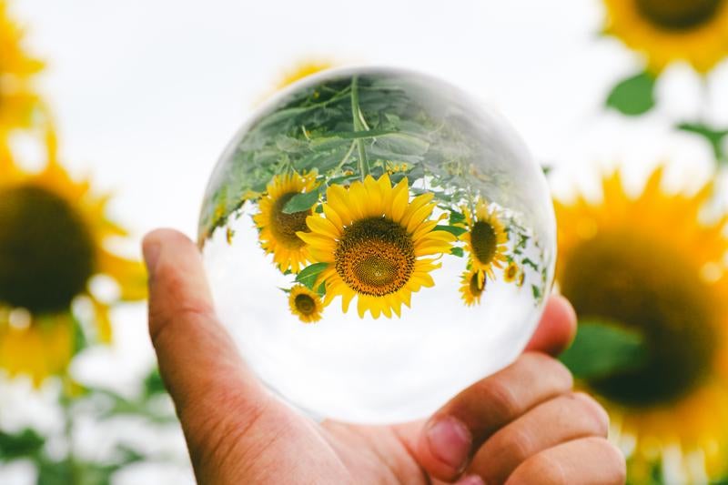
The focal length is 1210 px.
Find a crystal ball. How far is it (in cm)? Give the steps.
Pixel: (377, 242)
Edges: (355, 67), (399, 419)
Size in the image = sqrt((399 - 355)^2 + (419 - 67)^2) = 355 px
True size ≈ 8.0 cm
Depth = focal length * true size / size in the image = 1210 * 8.0 / 355 = 27.3 cm
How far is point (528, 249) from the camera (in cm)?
28.4
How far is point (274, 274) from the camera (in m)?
0.268
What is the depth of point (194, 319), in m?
0.345
